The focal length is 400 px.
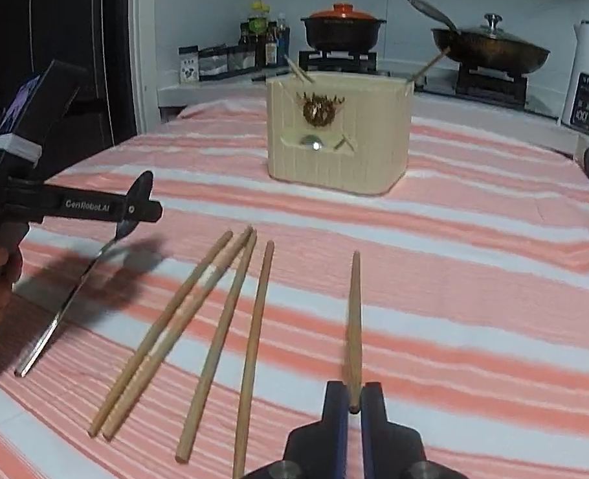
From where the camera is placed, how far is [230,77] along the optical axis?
111.2 centimetres

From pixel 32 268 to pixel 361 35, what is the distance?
3.218ft

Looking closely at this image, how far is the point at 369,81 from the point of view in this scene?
50.9 cm

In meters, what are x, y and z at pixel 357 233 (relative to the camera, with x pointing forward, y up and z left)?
(0.372, 0.006, -0.059)

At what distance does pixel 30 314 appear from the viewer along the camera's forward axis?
0.937ft

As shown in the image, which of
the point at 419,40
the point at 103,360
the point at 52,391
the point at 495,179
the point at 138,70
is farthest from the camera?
the point at 419,40

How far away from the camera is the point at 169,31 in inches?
38.45

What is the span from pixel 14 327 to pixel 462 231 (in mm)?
426

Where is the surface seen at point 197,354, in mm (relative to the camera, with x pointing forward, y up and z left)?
(245, -72, 65)

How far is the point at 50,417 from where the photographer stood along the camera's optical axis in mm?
195

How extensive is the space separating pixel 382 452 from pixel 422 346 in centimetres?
18.0

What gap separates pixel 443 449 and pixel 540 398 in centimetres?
7.5

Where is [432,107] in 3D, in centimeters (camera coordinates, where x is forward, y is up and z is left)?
(73.9, 27.2, -26.9)

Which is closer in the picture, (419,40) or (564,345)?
(564,345)

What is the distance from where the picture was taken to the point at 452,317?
0.265m

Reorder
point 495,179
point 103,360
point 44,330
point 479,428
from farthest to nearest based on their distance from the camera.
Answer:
point 495,179, point 44,330, point 103,360, point 479,428

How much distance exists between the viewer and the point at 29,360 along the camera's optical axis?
0.783ft

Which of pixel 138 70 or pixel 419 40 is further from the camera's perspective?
pixel 419 40

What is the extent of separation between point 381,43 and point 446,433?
53.05 inches

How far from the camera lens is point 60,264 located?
1.154 feet

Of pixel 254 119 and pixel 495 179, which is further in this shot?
pixel 254 119

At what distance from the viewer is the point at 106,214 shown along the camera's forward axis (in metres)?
0.238

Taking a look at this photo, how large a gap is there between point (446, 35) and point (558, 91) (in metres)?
0.534
